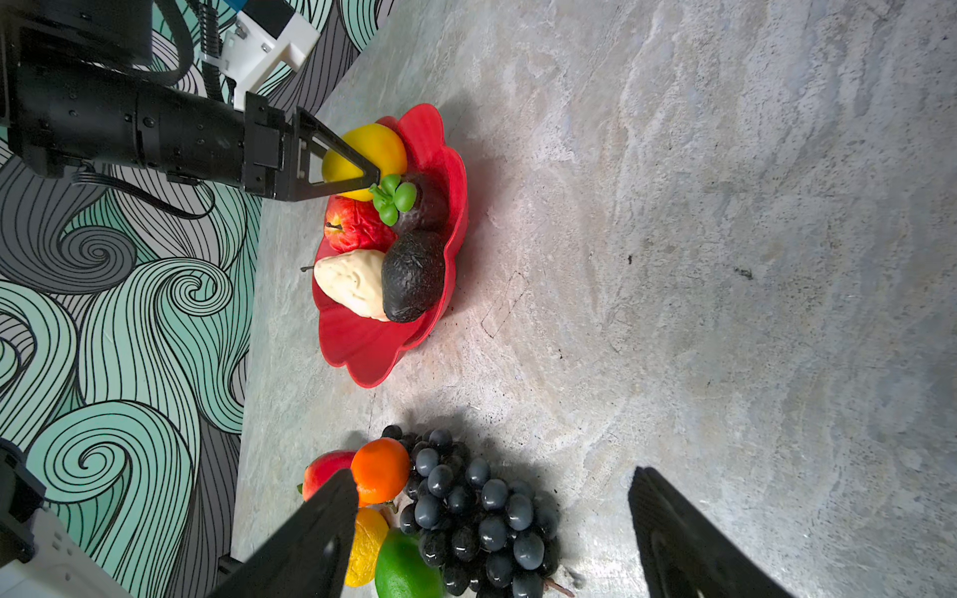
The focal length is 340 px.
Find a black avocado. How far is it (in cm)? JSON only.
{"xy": [413, 266], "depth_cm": 27.7}
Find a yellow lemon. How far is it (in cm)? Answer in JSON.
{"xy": [370, 524], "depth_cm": 30.7}
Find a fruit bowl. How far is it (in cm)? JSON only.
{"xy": [360, 343], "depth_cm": 35.2}
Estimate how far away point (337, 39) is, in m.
0.548
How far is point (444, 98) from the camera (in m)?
0.372
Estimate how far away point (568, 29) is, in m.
0.275
